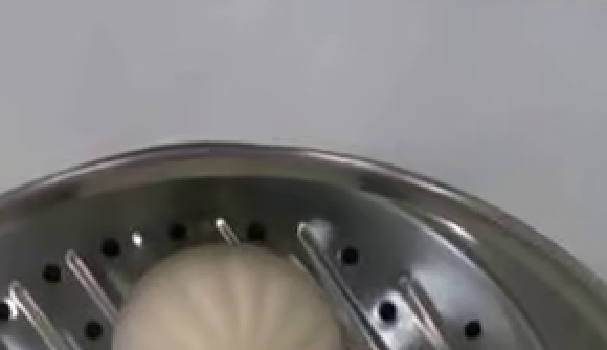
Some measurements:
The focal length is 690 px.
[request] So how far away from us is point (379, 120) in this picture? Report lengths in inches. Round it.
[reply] About 16in
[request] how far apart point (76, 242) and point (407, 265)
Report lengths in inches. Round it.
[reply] About 5in
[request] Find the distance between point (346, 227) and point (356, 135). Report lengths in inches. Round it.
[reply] About 6in
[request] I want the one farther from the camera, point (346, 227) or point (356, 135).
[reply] Point (356, 135)
